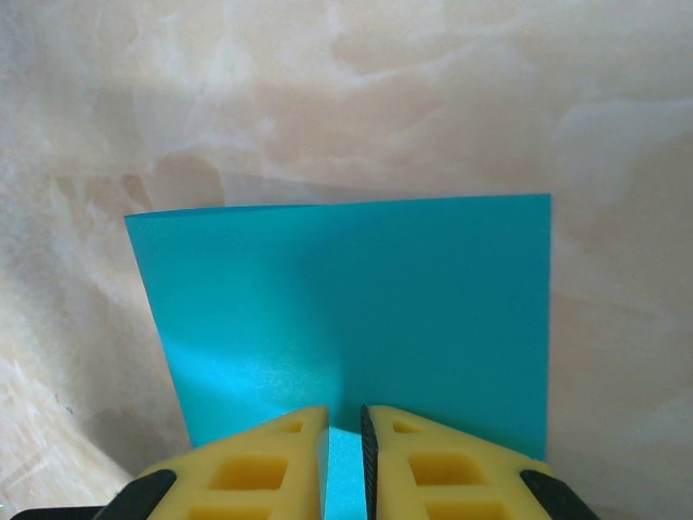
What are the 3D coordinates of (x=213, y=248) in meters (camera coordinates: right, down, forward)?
(-0.031, -0.004, 0.099)

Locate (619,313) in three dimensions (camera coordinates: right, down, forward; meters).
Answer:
(0.041, 0.007, 0.063)

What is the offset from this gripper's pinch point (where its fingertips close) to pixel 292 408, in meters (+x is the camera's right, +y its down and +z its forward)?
(-0.014, -0.001, 0.009)

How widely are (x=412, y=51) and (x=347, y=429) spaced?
0.254 feet

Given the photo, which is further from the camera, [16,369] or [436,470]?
[16,369]

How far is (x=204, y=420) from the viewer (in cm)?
12.2

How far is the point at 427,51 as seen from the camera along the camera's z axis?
6.8cm

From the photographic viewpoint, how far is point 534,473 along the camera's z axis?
0.062 m

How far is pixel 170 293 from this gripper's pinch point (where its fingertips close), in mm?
58

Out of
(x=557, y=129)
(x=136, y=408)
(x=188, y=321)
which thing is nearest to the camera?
(x=557, y=129)

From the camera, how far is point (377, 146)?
0.251ft

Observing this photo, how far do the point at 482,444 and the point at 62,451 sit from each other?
0.211 m

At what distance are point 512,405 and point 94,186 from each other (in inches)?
5.00

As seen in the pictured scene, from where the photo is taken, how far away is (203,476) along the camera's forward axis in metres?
0.062

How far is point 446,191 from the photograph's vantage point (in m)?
0.072

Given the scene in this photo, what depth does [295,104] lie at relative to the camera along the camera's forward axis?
8.3 centimetres

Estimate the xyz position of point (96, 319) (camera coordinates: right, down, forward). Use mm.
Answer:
(-87, 19, 148)

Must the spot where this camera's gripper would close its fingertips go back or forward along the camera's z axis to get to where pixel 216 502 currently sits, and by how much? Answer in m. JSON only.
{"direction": "back", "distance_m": 0.037}

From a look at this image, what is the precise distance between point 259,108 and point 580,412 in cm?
8.2

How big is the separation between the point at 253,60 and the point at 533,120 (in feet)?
0.182

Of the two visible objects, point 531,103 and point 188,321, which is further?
point 188,321

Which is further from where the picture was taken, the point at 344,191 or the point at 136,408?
the point at 136,408

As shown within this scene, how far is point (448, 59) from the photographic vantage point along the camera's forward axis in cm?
6.6

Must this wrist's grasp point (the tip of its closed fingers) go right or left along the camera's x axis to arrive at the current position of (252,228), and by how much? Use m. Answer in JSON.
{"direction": "left", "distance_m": 0.021}

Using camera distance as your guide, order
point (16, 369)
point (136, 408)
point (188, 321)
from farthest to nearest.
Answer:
1. point (16, 369)
2. point (136, 408)
3. point (188, 321)

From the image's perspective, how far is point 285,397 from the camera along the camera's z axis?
0.102m

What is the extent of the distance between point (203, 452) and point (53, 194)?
0.384 ft
